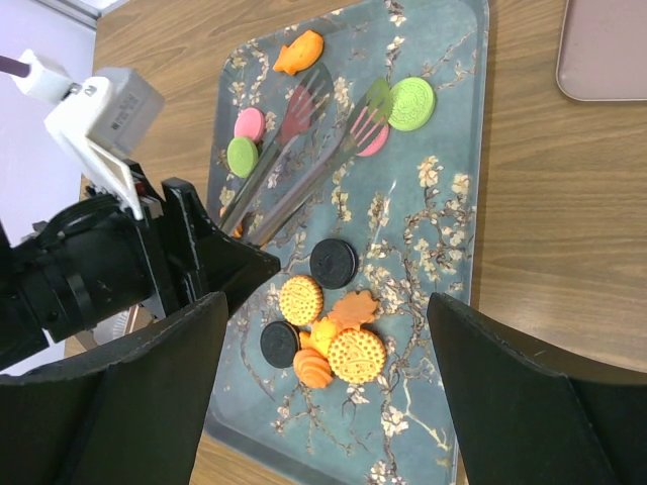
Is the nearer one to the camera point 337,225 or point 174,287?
point 174,287

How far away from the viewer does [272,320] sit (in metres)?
0.409

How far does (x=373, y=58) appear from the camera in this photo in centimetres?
36.1

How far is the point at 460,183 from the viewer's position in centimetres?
31.0

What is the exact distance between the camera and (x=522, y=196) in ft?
0.945

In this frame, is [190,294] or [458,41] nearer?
[190,294]

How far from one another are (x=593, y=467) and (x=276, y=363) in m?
0.348

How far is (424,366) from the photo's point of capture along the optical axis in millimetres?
317

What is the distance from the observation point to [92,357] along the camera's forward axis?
3.26 inches

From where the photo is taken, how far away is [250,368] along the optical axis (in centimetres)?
42.5

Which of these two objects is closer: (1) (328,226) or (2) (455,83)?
(2) (455,83)

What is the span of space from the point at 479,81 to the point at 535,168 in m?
0.081

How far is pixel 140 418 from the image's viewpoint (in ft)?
0.266

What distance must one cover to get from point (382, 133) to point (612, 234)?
0.188 meters

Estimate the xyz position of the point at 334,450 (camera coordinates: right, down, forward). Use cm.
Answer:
(0.5, 18.8, 36.0)

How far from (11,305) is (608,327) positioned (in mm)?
340

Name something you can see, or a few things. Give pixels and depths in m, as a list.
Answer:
- pink cookie (375, 141): 0.349 m

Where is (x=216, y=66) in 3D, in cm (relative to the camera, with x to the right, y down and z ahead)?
(-14.1, -22.6, 49.7)
